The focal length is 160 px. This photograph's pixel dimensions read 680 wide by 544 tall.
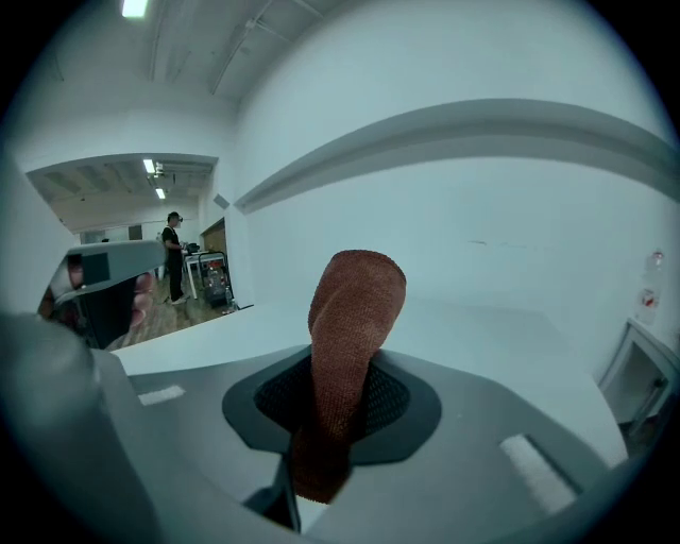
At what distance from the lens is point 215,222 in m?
2.501

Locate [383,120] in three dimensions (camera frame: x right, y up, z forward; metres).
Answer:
(0.161, 0.554, 0.468)

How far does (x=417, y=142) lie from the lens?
0.535m

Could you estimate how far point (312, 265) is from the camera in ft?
3.499

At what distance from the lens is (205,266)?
7.189 ft

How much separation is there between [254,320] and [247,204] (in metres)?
1.728

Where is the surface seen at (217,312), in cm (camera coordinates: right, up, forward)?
(-158.3, -58.4, 173.6)

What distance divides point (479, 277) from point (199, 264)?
10.814ft

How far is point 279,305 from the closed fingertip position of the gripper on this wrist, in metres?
0.499

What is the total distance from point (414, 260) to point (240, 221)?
6.316ft

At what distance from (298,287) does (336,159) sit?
3.033 ft

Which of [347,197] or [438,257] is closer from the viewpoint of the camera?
[438,257]

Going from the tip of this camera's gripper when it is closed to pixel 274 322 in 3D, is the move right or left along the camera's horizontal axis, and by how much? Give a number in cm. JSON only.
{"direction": "left", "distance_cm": 18.4}

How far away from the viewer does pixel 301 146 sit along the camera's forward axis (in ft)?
2.457

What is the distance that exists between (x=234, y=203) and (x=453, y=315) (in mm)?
2124

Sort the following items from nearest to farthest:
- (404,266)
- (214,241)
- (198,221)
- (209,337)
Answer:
(209,337) < (404,266) < (214,241) < (198,221)

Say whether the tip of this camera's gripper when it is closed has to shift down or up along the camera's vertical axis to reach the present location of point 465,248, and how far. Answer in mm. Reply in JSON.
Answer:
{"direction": "up", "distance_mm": 126}

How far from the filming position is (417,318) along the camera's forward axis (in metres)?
0.440

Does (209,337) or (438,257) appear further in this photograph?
(438,257)

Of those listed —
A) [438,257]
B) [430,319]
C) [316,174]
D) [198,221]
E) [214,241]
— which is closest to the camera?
[430,319]

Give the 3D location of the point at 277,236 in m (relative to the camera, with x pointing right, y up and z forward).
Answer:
(-0.530, 0.266, 1.301)

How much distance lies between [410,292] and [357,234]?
1.261 feet

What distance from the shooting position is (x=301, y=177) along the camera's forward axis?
39.81 inches

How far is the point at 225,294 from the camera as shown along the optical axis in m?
1.929

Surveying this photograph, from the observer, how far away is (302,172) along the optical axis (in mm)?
986

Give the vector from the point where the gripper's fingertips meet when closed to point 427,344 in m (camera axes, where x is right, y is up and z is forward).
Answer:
(0.206, -0.122, 0.212)

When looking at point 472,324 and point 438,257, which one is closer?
point 472,324
